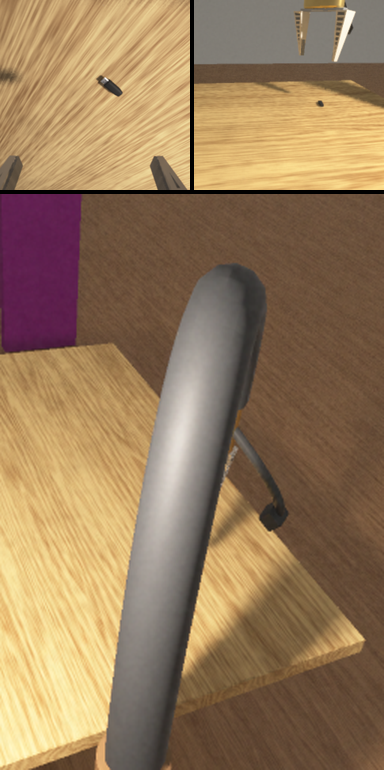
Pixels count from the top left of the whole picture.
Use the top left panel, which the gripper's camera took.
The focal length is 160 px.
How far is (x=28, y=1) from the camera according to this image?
0.149m

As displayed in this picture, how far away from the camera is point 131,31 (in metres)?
0.166

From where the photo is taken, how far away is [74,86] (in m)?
0.206

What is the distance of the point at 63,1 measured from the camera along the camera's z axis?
15.0cm

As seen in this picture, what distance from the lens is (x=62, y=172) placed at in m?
0.345

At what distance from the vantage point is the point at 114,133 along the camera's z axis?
263 mm

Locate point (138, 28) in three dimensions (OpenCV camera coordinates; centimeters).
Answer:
(4.4, -6.7, 16.5)

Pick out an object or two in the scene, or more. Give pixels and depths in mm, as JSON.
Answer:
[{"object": "plug", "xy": [112, 86], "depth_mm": 197}]

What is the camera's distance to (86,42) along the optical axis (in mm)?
173

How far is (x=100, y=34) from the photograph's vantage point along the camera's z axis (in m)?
0.168
